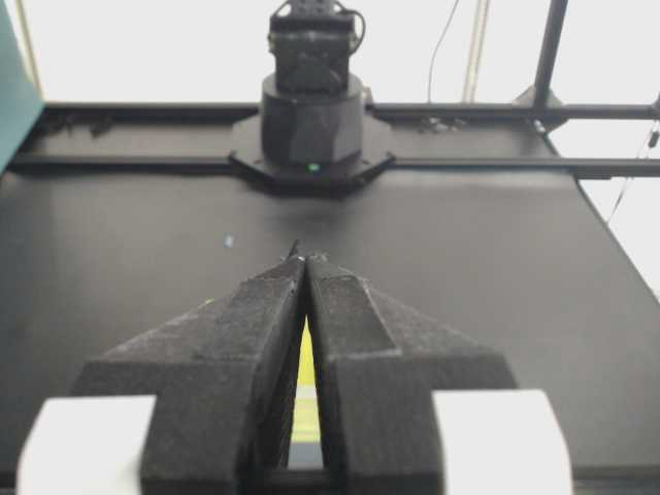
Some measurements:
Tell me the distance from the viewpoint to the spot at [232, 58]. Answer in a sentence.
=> Along the camera's viewing axis, the spot at [232, 58] is 126.8 cm out.
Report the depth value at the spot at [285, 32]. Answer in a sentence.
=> In camera coordinates, the spot at [285, 32] has a depth of 71.4 cm.
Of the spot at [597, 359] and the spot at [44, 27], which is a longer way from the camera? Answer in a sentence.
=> Comparing the spot at [44, 27] and the spot at [597, 359], the more distant object is the spot at [44, 27].
